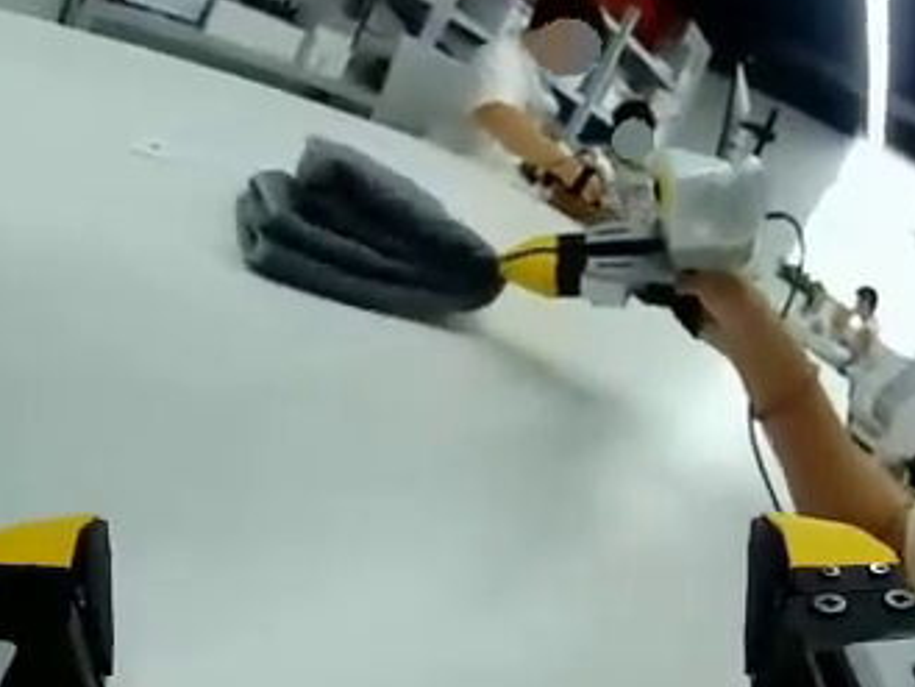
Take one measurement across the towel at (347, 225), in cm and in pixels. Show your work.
Real span ≈ 20.6 cm
Edges: (243, 191), (504, 278)
Apparent span = √((504 − 243)² + (278 − 191)²) = 275 px
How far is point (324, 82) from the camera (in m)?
2.54
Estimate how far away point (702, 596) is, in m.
0.25
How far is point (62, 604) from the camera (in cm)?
6.9
